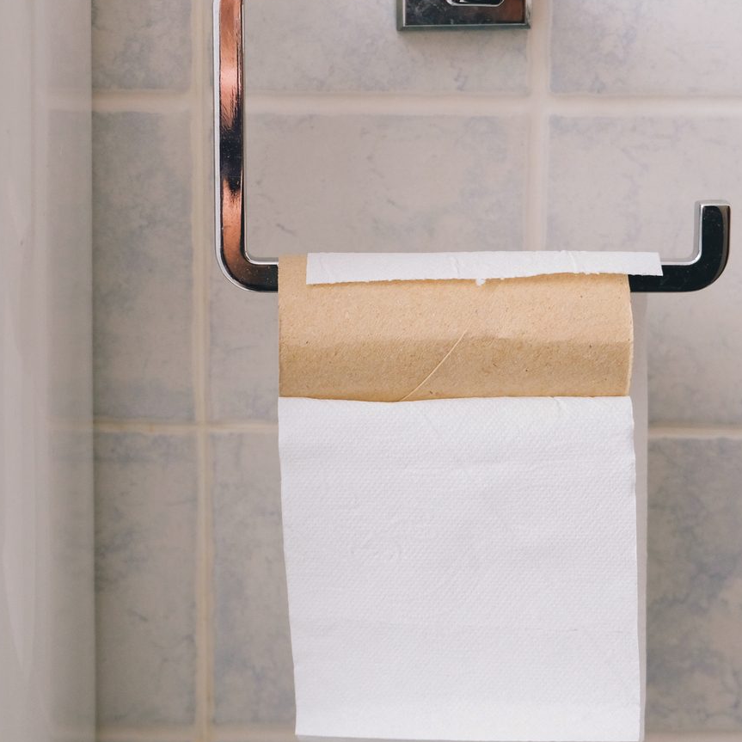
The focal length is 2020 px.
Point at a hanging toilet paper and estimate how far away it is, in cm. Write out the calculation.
Position in the image: (465, 564)
Edge pixels: (286, 542), (640, 585)
Size in pixels = √((640 - 286)² + (585 - 542)²) = 357 px
Real size ≈ 10.0 cm
Distance = focal length × real size / size in pixels = 2020 × 10.0 / 357 = 56.6 cm
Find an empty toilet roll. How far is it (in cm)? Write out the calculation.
Position in the image: (452, 338)
Edge pixels: (281, 338), (631, 334)
Size in pixels = √((631 - 281)² + (338 - 334)²) = 350 px
Real size ≈ 9.7 cm
Distance = focal length × real size / size in pixels = 2020 × 9.7 / 350 = 56.0 cm
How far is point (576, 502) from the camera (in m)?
0.564
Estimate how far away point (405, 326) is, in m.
0.562
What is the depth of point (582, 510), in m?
0.564
